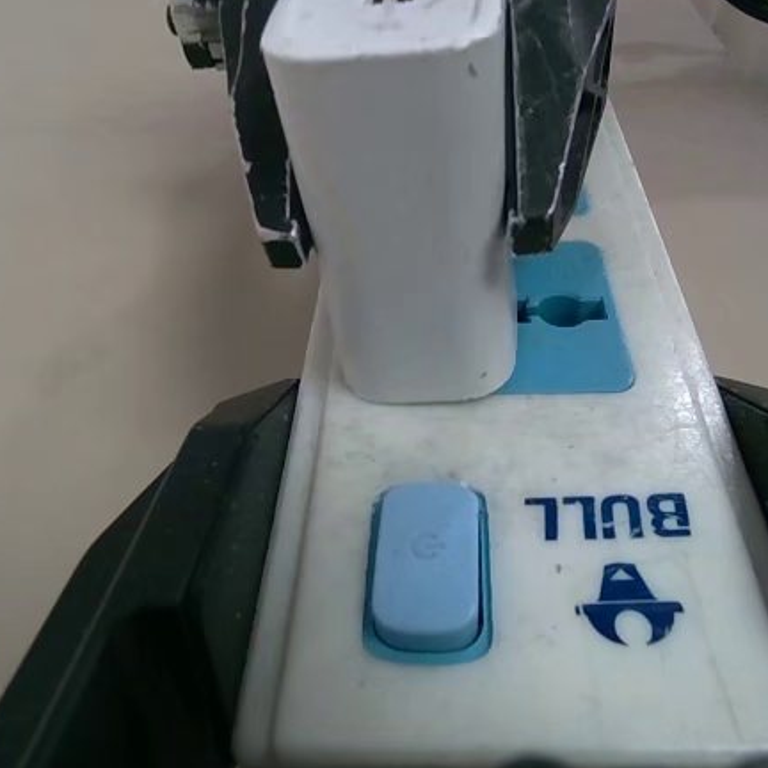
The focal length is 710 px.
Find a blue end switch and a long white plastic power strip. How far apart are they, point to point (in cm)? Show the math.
Blue end switch: at (427, 569), depth ≈ 7.2 cm
Long white plastic power strip: at (646, 459), depth ≈ 8.3 cm
Gap in the image plane ≈ 2.8 cm
Depth gap = 8.3 - 7.2 = 1.1 cm
Distance = √(gap in the image plane² + depth gap²) = √(2.8² + 1.1²) = 3.0 cm
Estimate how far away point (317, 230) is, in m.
0.071
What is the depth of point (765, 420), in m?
0.083
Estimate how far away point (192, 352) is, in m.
0.138
